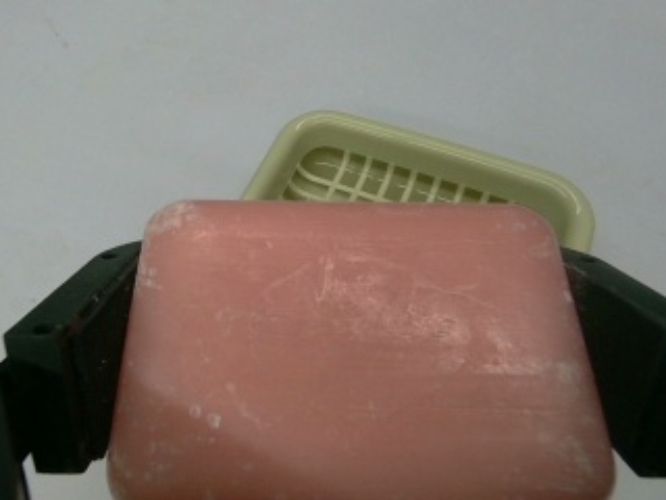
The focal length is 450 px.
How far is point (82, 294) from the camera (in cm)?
7.3
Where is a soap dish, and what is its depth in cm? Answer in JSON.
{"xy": [342, 157], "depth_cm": 19.4}
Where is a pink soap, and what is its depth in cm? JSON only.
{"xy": [356, 359], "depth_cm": 6.8}
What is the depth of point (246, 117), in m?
0.234
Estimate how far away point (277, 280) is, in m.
0.074
